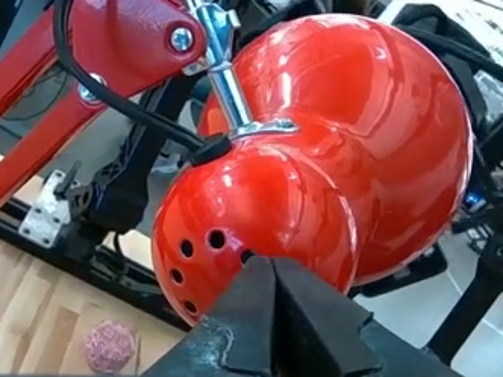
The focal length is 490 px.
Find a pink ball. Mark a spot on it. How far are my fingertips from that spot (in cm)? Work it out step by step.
Where the fingertips would meet: pixel (277, 280), depth ≈ 11.0 cm
Pink ball: pixel (109, 344), depth ≈ 61.3 cm
Forward = object depth − fingertip depth = 61.3 − 11.0 = 50.3 cm
Right of the fingertips ≈ -16.3 cm
Down from the fingertips ≈ 16.8 cm
Distance = √(forward² + right² + down²) = √(50.3² + (-16.3)² + 16.8²) = 55.5 cm
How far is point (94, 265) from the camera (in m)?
0.728
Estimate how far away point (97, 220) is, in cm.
66.5
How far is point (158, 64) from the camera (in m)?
0.176
